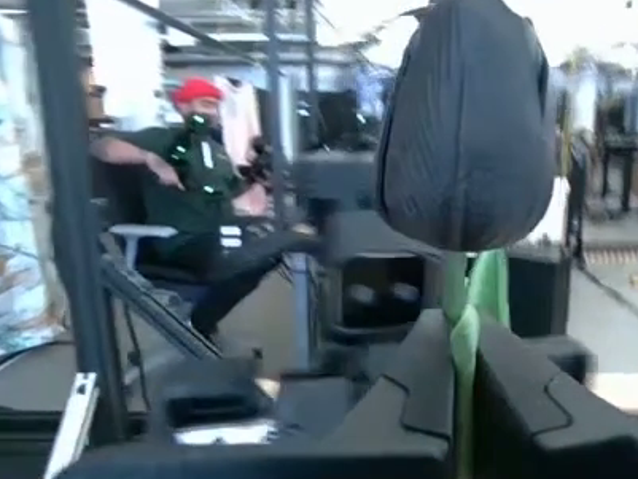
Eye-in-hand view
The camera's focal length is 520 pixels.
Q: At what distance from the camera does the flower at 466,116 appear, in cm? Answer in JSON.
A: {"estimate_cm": 8}
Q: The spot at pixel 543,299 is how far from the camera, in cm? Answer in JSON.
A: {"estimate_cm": 248}
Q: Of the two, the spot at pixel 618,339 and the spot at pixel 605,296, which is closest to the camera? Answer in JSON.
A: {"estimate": "spot at pixel 618,339"}
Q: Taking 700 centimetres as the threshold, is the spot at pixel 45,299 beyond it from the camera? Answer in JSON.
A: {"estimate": false}
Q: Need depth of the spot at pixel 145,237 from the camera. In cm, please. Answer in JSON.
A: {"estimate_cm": 224}
